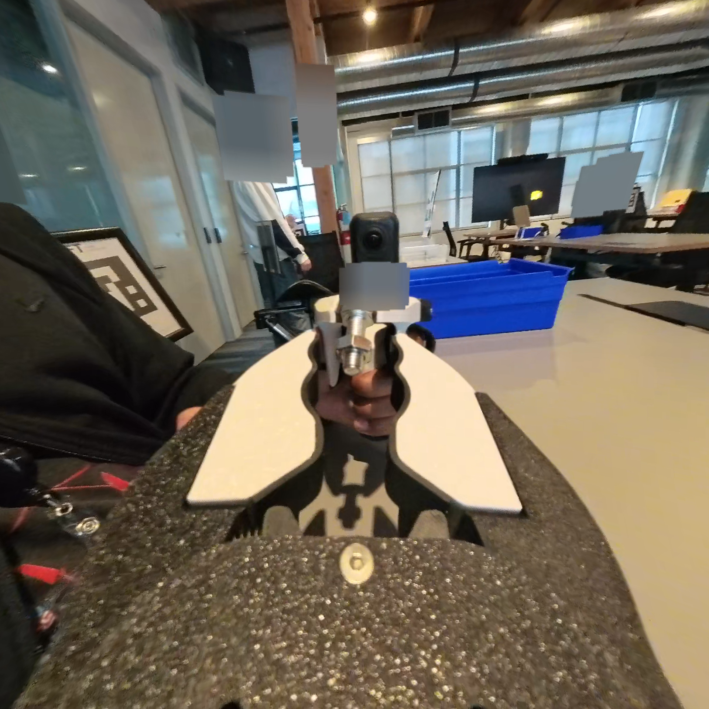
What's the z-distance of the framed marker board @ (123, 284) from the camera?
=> 723 mm
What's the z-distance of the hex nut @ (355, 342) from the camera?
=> 140 mm
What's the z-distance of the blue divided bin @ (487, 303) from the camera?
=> 499 mm
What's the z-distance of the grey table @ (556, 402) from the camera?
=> 319 mm
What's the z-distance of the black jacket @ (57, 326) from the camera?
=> 237 mm
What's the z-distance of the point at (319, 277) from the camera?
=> 2688 mm
